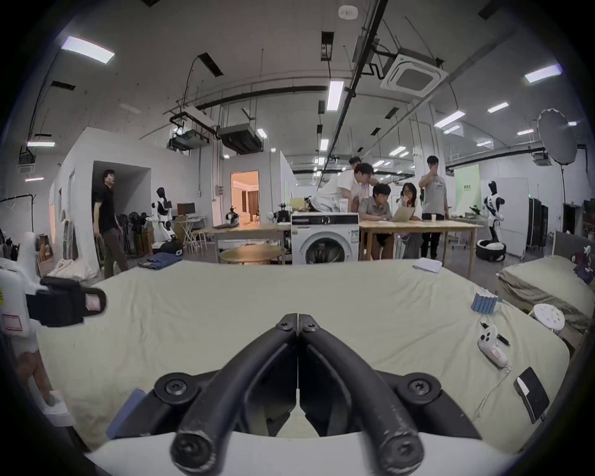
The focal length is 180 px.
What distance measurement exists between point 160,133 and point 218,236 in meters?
5.780

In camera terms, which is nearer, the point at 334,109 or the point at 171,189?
the point at 334,109

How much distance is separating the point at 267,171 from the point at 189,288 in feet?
20.025

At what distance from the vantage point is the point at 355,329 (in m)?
0.419

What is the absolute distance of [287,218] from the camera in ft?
9.432

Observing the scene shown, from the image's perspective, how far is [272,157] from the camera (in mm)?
6056

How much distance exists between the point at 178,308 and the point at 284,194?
6580mm

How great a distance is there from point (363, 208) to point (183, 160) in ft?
19.524

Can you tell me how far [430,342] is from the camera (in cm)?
30.5

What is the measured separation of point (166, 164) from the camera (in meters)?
4.141

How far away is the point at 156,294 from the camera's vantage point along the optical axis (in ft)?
1.868

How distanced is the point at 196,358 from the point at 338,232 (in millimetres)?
1323

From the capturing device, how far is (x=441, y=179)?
205.7cm

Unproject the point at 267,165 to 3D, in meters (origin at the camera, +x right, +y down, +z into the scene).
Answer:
(-1.098, -2.683, 6.081)

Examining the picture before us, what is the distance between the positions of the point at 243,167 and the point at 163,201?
12.273ft

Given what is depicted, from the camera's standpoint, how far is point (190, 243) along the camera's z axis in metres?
4.002

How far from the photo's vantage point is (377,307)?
1.676 ft

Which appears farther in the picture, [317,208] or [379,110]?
[379,110]

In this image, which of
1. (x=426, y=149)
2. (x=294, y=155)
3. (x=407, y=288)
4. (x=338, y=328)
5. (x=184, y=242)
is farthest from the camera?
(x=294, y=155)

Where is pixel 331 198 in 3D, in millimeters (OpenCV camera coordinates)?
(394, -452, 1966)

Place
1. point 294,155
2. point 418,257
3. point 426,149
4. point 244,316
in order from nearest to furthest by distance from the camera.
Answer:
1. point 244,316
2. point 418,257
3. point 426,149
4. point 294,155

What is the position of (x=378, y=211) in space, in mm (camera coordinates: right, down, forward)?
(1091, -353, 2184)

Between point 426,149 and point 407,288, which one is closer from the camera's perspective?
point 407,288
